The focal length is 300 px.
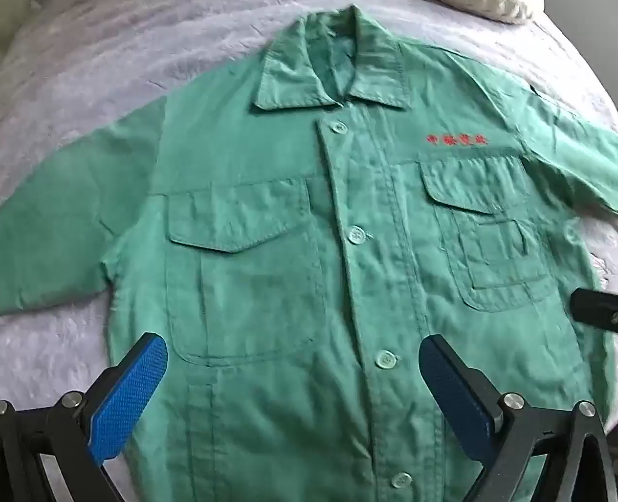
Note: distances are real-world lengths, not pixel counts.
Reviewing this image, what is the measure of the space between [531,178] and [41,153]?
0.693 meters

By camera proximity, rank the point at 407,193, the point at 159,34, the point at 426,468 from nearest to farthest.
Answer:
the point at 426,468 → the point at 407,193 → the point at 159,34

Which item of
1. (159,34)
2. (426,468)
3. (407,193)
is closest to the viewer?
(426,468)

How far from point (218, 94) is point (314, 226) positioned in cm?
19.7

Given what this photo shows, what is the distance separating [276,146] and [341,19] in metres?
0.223

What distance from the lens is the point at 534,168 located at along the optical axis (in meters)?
0.248

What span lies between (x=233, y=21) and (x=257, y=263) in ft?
1.244

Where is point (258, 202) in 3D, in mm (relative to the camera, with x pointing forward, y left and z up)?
(275, 46, 45)

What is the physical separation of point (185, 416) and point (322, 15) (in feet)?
1.613

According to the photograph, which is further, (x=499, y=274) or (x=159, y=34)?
(x=159, y=34)

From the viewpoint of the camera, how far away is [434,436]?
0.188 m

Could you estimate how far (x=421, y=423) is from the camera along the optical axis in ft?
0.633

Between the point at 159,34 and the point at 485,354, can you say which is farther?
the point at 159,34

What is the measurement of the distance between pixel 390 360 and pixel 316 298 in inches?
3.10

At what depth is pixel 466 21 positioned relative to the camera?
1.126ft

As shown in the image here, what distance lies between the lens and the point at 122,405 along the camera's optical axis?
73mm

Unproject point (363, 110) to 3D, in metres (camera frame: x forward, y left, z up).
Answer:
(0.286, -0.058, 0.144)

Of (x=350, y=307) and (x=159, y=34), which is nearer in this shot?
(x=350, y=307)

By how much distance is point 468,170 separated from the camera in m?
0.260

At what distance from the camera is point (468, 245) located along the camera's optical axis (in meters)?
0.242

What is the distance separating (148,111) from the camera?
313 mm

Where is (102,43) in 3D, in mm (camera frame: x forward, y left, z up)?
(404, 416, 429)

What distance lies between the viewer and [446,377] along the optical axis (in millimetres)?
89
